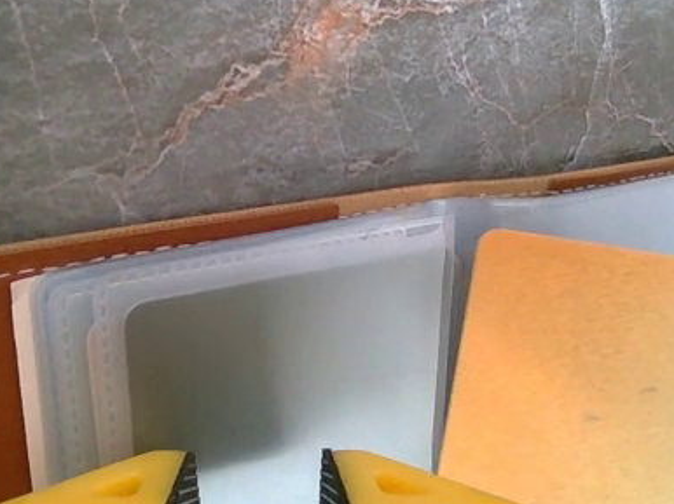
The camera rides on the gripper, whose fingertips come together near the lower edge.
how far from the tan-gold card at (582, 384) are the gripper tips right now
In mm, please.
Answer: The gap is 48 mm.
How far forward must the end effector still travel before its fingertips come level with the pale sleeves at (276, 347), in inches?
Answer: Roughly 0.6 in.
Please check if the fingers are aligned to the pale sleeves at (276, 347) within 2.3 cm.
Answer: Yes
